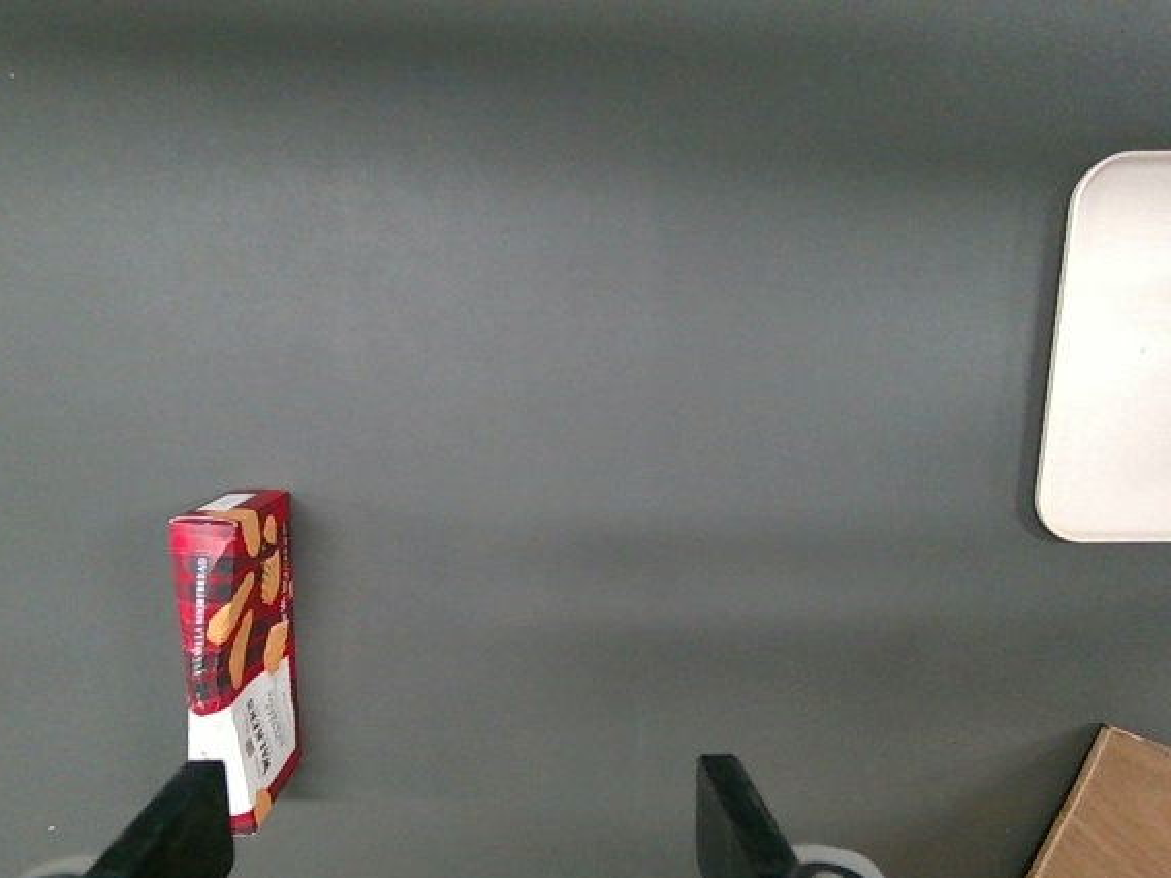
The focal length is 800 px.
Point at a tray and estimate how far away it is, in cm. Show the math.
Location: (1110, 352)
Opposite edges: (1101, 162), (1101, 542)
Size in pixels = 542 - 162 = 380 px
Actual size ≈ 25.1 cm
Distance = focal length · actual size / size in pixels = 800 · 25.1 / 380 = 52.8 cm
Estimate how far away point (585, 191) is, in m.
0.512
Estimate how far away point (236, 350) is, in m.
0.525
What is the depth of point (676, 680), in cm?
56.7
